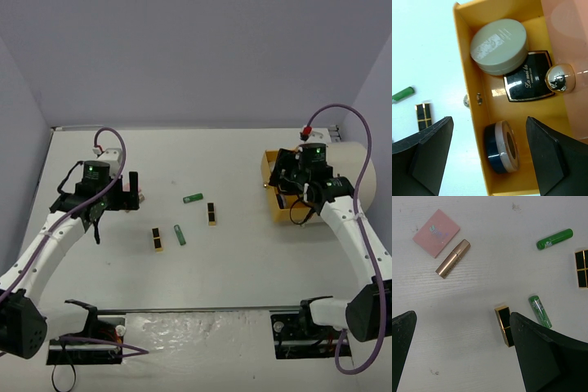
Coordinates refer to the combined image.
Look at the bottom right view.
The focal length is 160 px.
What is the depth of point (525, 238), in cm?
31.0
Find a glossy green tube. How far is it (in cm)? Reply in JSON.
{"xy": [555, 239], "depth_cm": 29.8}
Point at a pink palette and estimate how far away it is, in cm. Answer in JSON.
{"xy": [436, 232], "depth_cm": 28.6}
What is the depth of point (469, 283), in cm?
30.4
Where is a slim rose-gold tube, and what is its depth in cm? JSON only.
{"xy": [453, 258], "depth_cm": 28.2}
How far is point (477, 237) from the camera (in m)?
0.302
